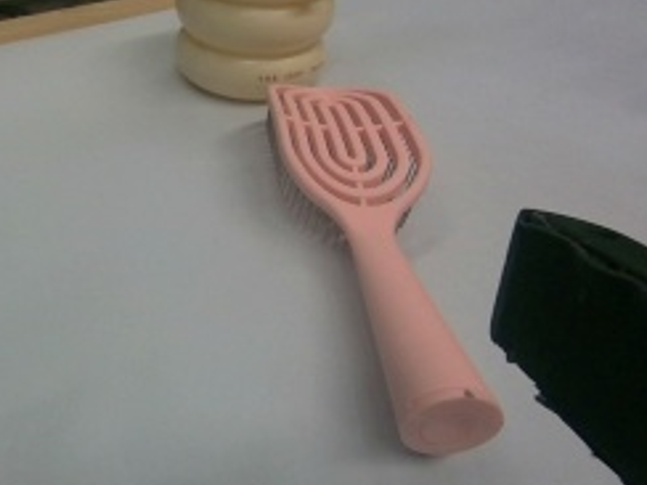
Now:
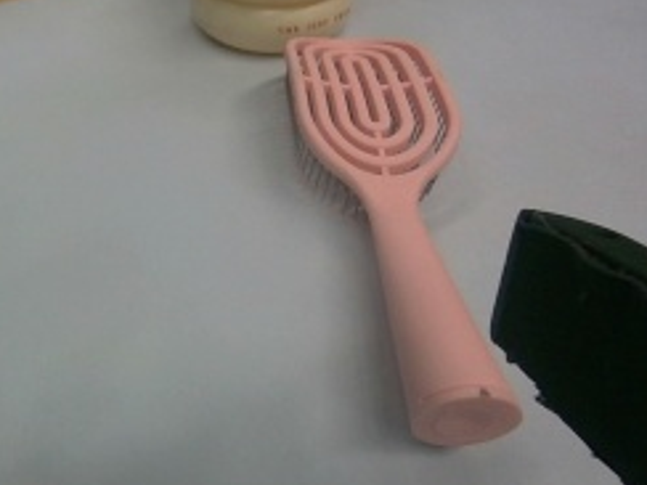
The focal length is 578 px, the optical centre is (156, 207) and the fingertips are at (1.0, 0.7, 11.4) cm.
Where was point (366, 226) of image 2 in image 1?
[347, 254]
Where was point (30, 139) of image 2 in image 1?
[18, 169]
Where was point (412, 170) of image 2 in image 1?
[388, 202]
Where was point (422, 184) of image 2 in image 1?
[398, 214]
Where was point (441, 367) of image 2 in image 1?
[425, 372]
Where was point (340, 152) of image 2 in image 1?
[321, 183]
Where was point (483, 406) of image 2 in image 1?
[468, 409]
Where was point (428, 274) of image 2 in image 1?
[409, 291]
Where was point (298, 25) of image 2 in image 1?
[276, 74]
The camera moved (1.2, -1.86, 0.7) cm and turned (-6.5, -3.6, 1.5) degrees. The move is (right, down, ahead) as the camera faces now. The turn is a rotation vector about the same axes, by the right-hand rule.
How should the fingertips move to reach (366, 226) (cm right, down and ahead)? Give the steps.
Same point in image 1: (347, 254)
Lens distortion: small
Corrected for the turn = (347, 254) rotated by (6.5, 3.6, -1.5) degrees = (388, 183)
Shift in y = 183 - 226 = -43 px
Pixels from centre = 183 - 207 = -24 px
Depth = (focal length * move down - pixels from centre * move ahead) / shift = (578 * (-1.86) - (-24) * 0.7) / (-43) = (-1075.08 - (-16.8)) / (-43) = -1058.28 / (-43) = 24.6 cm
Right of the camera = (x - centre x) * depth / focal length = (366 - 156) * 24.6 / 578 = 8.9 cm
Down from the camera = (y - centre y) * depth / focal length = (226 - 207) * 24.6 / 578 = 0.8 cm
Offset = (right, down, depth) - fingertips = (8.9, 0.8, 24.6) - (1.0, 0.7, 11.4) = (7.9, 0.1, 13.2) cm
Would closing now pinch that exact spot? no
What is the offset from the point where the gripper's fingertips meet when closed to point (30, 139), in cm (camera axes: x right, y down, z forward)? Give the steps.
Same point in image 1: (18, 169)
Lens distortion: small
Corrected for the turn = (18, 169) rotated by (6.5, 3.6, -1.5) degrees = (52, 106)
Shift in y = 106 - 139 = -33 px
Pixels from centre = 106 - 207 = -101 px
Depth = (focal length * move down - pixels from centre * move ahead) / shift = (578 * (-1.86) - (-101) * 0.7) / (-33) = (-1075.08 - (-70.7)) / (-33) = -1004.38 / (-33) = 30.4 cm
Right of the camera = (x - centre x) * depth / focal length = (30 - 156) * 30.4 / 578 = -6.6 cm
Down from the camera = (y - centre y) * depth / focal length = (139 - 207) * 30.4 / 578 = -3.6 cm
Offset = (right, down, depth) - fingertips = (-6.6, -3.6, 30.4) - (1.0, 0.7, 11.4) = (-7.6, -4.3, 19.0) cm
Would closing now pinch that exact spot? no
